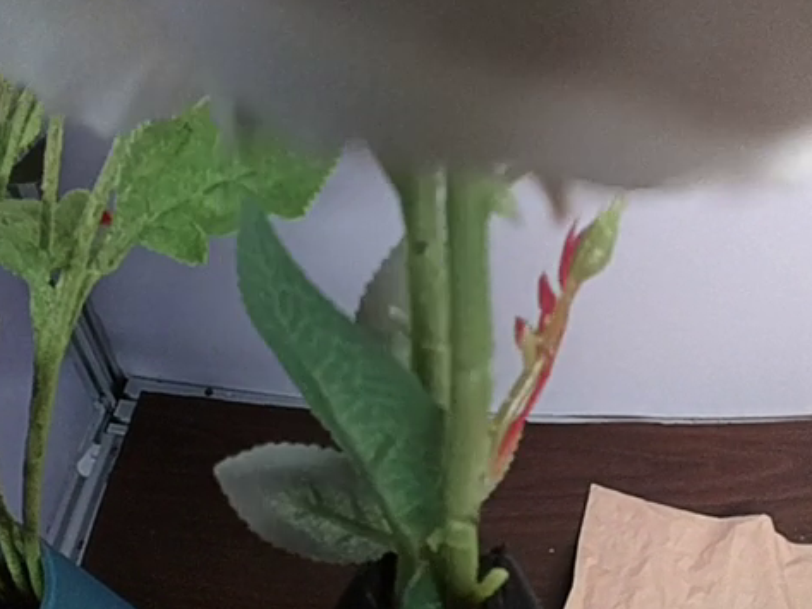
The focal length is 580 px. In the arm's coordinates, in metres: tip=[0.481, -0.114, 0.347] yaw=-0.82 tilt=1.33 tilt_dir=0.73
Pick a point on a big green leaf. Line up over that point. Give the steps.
Big green leaf: at (364, 395)
Spot straight below the gripper: (436, 576)
Gap right in the picture ~ -0.015 m
Gap up in the picture ~ 0.016 m
Picture right, in the arm's axes = (cos(yaw), sin(yaw)) = (cos(-0.82), sin(-0.82)) = (0.682, -0.731)
Picture up, in the arm's axes = (-sin(yaw), cos(yaw)) = (0.731, 0.682)
Move = gap right * picture right + gap up * picture up = -0.015 * (0.682, -0.731) + 0.016 * (0.731, 0.682) = (0.001, 0.022) m
Goal = tip + move = (0.481, -0.114) + (0.001, 0.022) = (0.482, -0.092) m
Length of the move = sqrt(0.001**2 + 0.022**2) = 0.022 m
Lined up before the move (within 0.02 m)? 0.022 >= 0.02, so no
